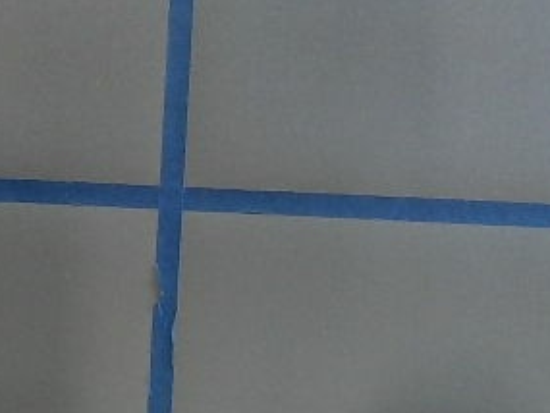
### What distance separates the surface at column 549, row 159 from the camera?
15.5 inches

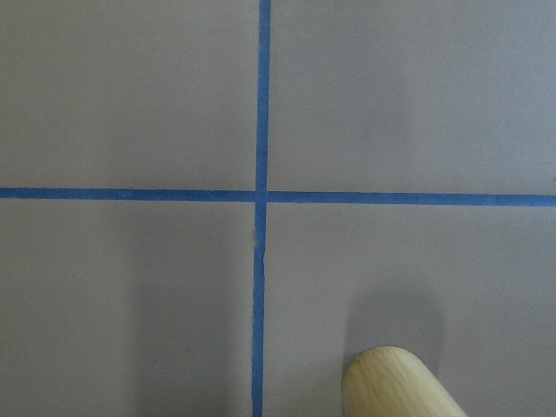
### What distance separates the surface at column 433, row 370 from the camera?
14.1 inches

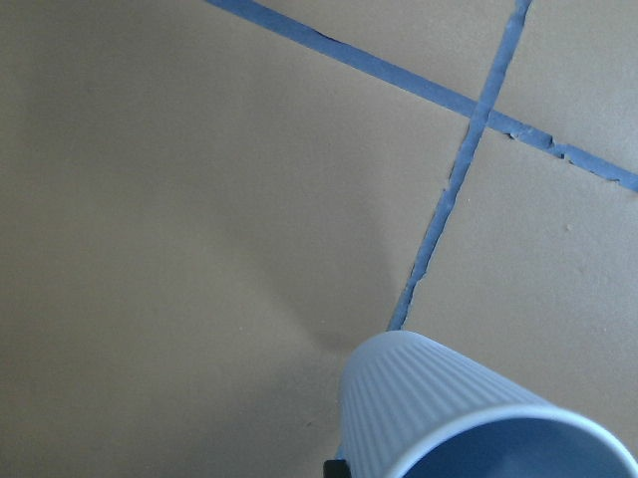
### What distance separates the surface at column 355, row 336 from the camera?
10.6 inches

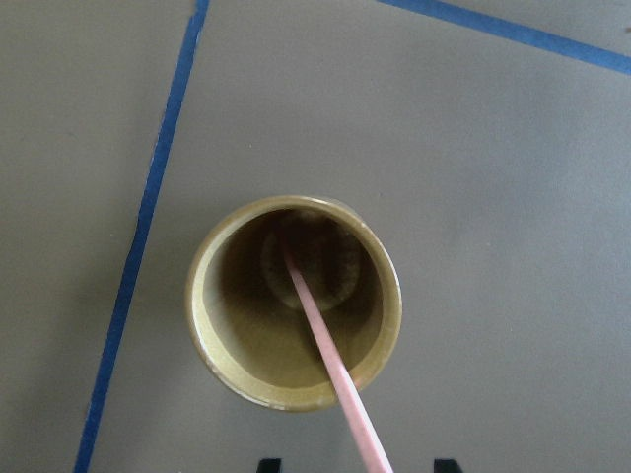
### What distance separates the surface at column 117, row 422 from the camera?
12.5 inches

